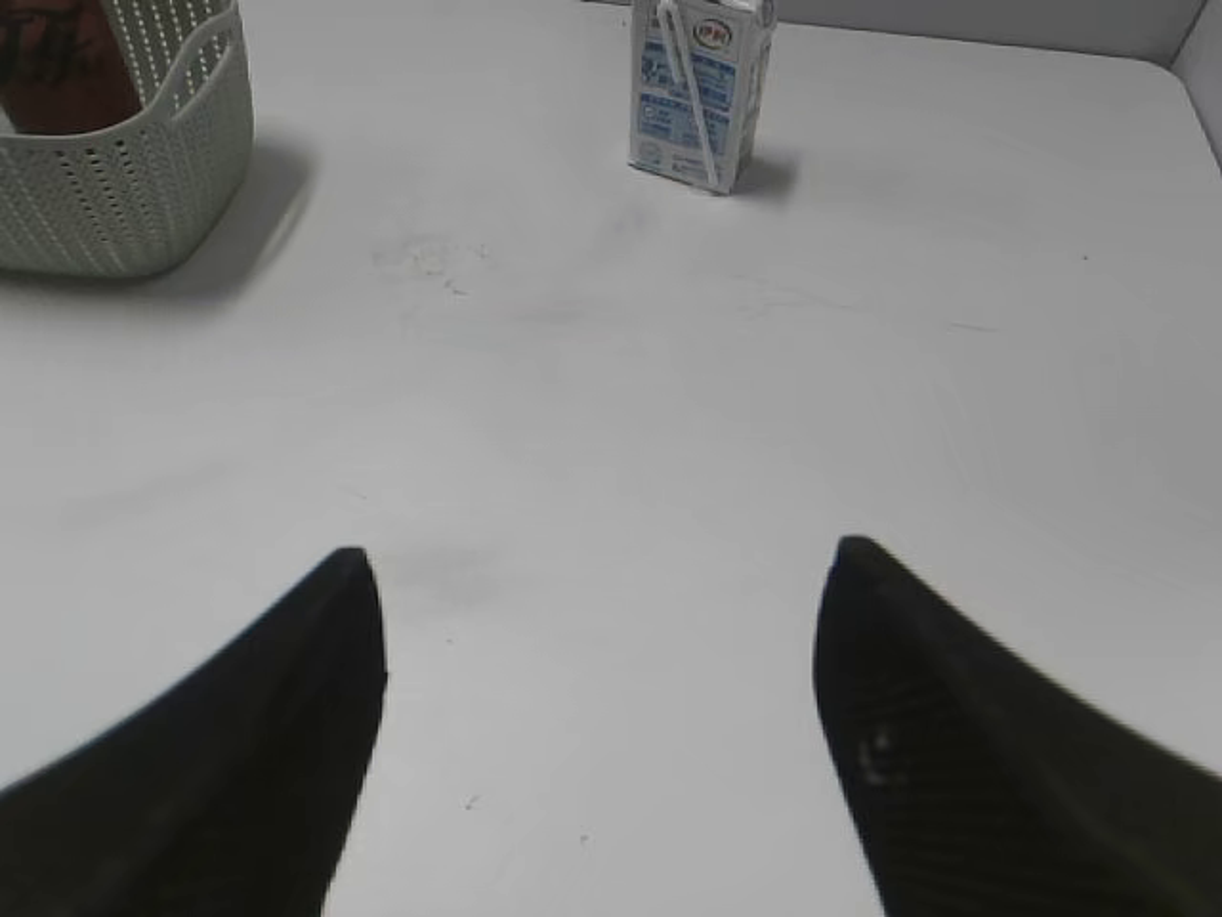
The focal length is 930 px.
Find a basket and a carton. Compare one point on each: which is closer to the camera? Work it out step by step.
Basket: pixel (117, 201), depth ≈ 41.8 cm
Carton: pixel (728, 33), depth ≈ 47.1 cm
Depths: 41.8 < 47.1
Closer: basket
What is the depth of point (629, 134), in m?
0.548
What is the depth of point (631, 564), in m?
0.385
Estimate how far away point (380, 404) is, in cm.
44.3
